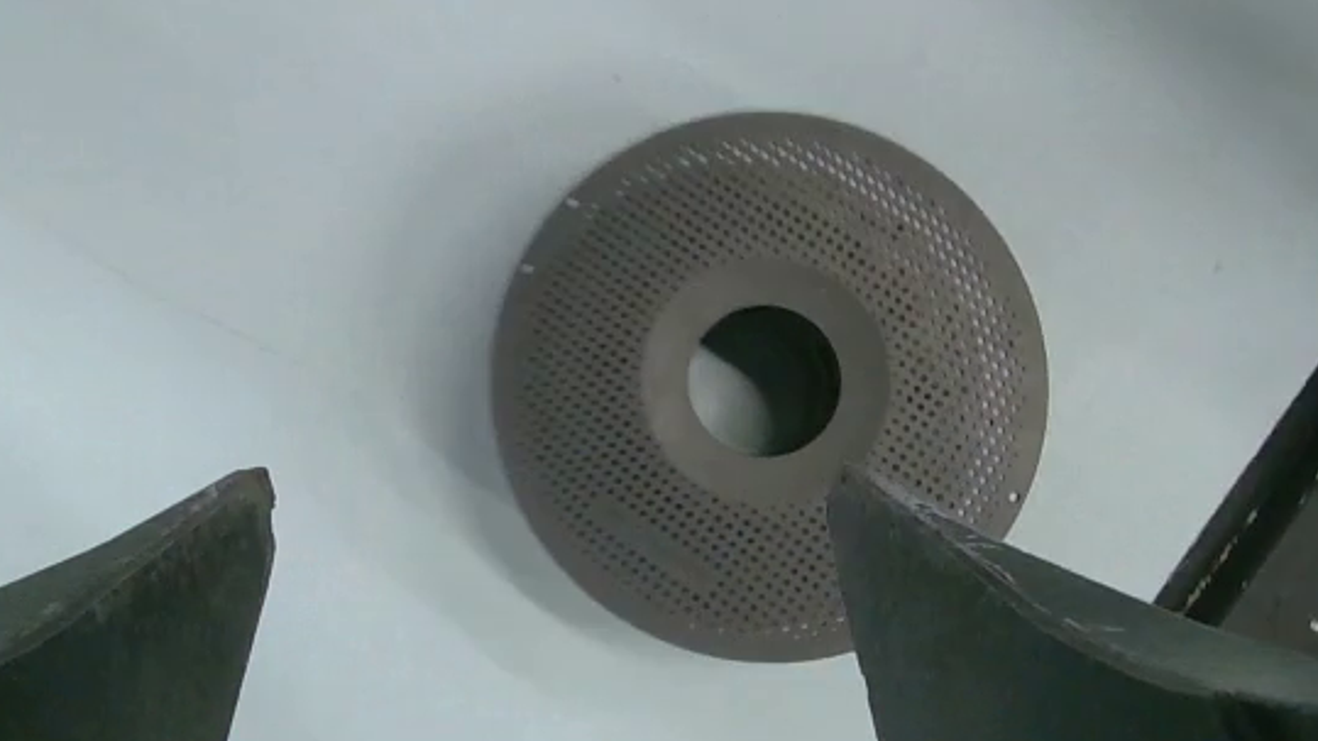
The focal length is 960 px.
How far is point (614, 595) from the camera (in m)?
0.336
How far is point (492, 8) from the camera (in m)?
0.429
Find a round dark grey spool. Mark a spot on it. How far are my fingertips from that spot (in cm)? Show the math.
Where the fingertips would meet: at (548, 472), depth ~ 14.9 cm
Round dark grey spool: at (773, 213), depth ~ 34.4 cm
Ahead = object depth - fingertip depth = 34.4 - 14.9 = 19.5 cm
Right of the fingertips ~ 7.9 cm
Down from the fingertips ~ -7.0 cm
Straight-line distance = sqrt(ahead**2 + right**2 + down**2) = sqrt(19.5**2 + 7.9**2 + (-7.0)**2) = 22.2 cm
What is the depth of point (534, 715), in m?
0.395
